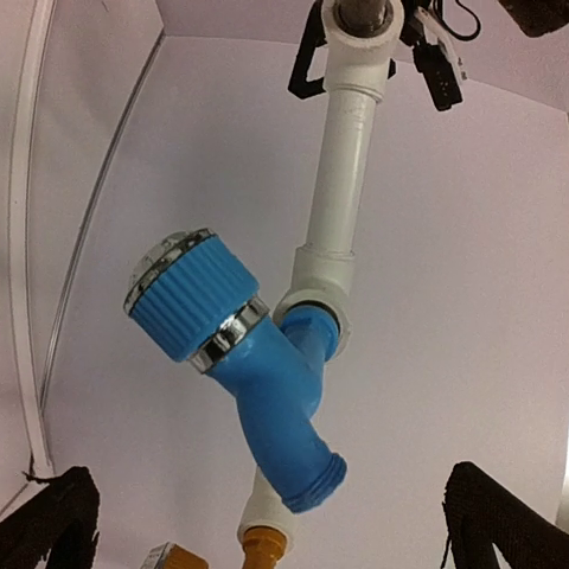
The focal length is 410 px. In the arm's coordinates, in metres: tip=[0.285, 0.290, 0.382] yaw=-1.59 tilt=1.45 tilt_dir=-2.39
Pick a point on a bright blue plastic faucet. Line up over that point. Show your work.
Bright blue plastic faucet: pixel (192, 299)
Going straight down, the gripper lands at: (281, 490)
Error right in the image ≈ 0.046 m, after correcting for the viewing angle (in raw pixels, the point is left of the landing spot)
Error up in the image ≈ -0.001 m
Image right, in the arm's axes = (cos(yaw), sin(yaw)) = (cos(-1.59), sin(-1.59)) = (-0.019, -1.000)
Image up, in the arm's axes = (-sin(yaw), cos(yaw)) = (1.000, -0.019)
Move = error right × image right + error up × image up = 0.046 × (-0.019, -1.000) + (-0.001) × (1.000, -0.019) = (-0.002, -0.046) m
Goal = tip + move = (0.285, 0.290) + (-0.002, -0.046) = (0.283, 0.244) m
Distance to move = √((-0.002)² + (-0.046)²) = 0.046 m
Lined up already (within 0.02 m)? 0.046 ≥ 0.02, so no
